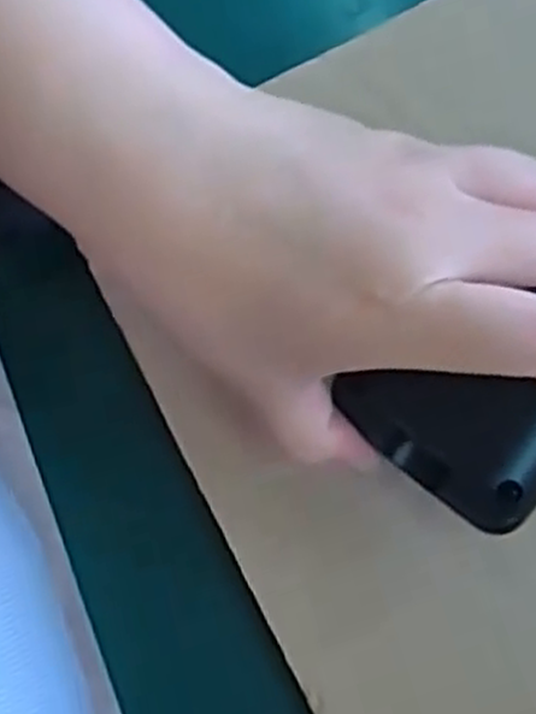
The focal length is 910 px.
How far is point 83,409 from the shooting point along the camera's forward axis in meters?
0.31

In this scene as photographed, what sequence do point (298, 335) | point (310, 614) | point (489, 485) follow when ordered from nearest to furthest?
point (298, 335) < point (489, 485) < point (310, 614)

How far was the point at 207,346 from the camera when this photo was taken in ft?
0.77

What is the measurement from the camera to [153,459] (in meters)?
0.30

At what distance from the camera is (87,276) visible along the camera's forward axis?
29.2 cm

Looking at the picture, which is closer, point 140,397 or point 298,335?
point 298,335

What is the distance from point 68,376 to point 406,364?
0.13 meters

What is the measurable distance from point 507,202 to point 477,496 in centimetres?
8.0

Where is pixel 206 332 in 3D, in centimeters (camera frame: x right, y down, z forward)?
(-1.5, -0.7, 23.2)

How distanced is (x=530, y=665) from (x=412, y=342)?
0.14m

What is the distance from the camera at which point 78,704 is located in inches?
11.91

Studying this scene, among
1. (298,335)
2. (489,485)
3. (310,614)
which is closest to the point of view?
(298,335)

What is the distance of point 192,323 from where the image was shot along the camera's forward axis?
0.23 meters

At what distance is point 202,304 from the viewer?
0.23 meters

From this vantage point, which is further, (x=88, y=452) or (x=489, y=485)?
(x=88, y=452)

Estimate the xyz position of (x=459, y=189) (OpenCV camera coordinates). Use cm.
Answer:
(4.8, -4.2, 22.0)

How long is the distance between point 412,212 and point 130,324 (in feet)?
0.37

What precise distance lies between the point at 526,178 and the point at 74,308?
15.0 centimetres

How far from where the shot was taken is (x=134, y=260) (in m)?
0.23

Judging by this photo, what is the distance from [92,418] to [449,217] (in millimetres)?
147

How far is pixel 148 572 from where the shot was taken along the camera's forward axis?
0.30m

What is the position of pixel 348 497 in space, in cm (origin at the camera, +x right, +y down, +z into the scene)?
(2.5, 4.1, 28.8)

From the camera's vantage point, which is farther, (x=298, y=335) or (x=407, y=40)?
(x=407, y=40)
